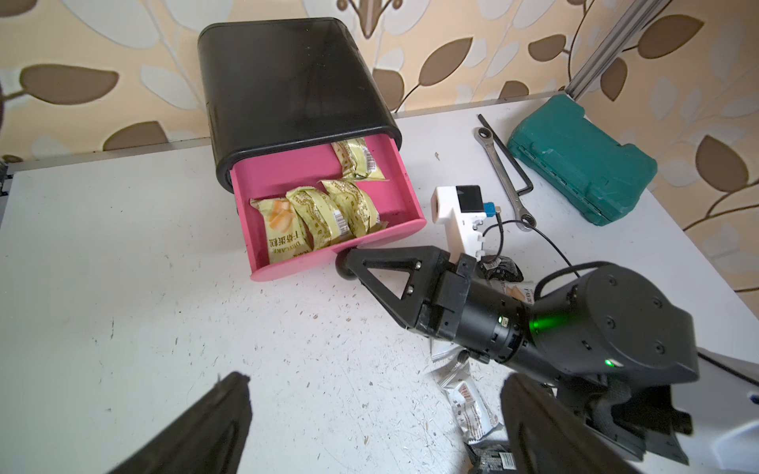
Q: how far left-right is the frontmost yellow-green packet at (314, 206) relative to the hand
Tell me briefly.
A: 6 cm to the left.
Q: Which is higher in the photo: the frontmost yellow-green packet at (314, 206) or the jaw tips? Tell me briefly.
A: The frontmost yellow-green packet at (314, 206) is higher in the photo.
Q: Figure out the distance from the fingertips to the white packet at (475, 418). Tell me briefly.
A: Looks like 32 cm.
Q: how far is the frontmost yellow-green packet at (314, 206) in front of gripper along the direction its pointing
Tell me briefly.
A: 19 cm forward.
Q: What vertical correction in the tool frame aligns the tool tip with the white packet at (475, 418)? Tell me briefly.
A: Shift 26 cm down.
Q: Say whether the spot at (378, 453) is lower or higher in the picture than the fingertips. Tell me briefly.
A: The spot at (378, 453) is lower in the picture.
